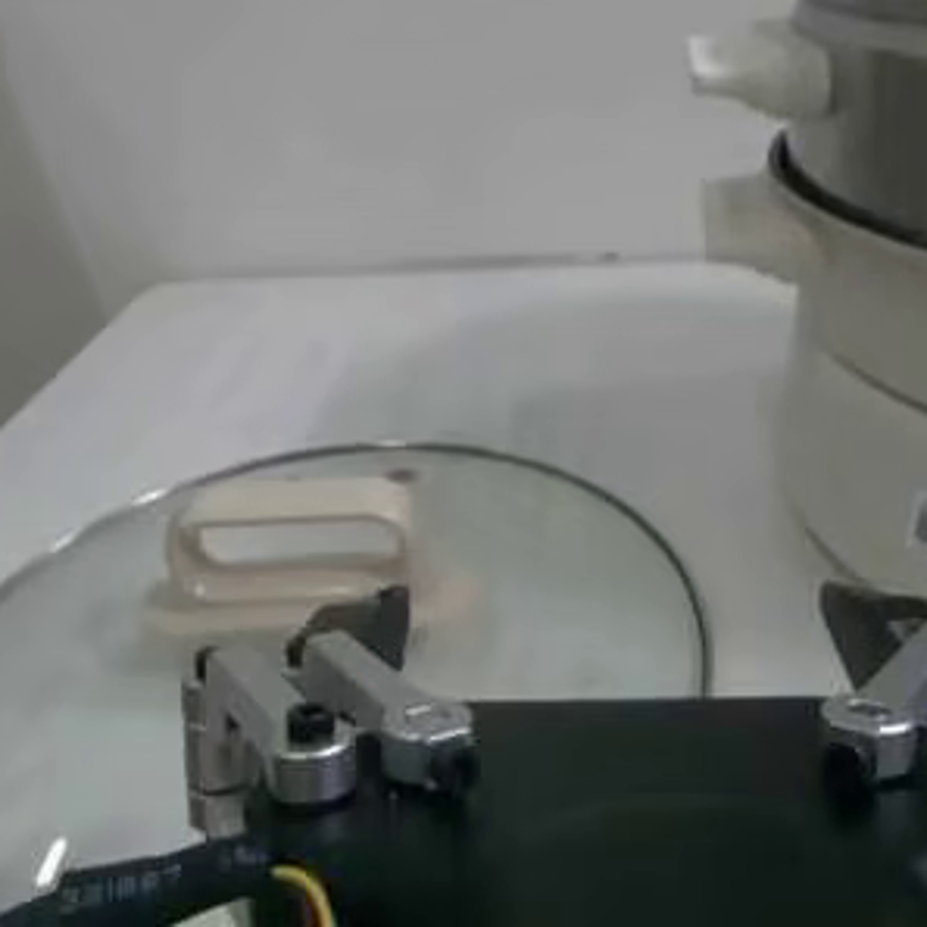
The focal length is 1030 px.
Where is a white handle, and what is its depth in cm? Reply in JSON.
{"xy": [316, 578], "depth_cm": 35.5}
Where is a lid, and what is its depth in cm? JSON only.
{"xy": [26, 781], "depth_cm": 32.7}
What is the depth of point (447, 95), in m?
0.675
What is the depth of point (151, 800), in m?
0.321
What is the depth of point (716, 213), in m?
0.404
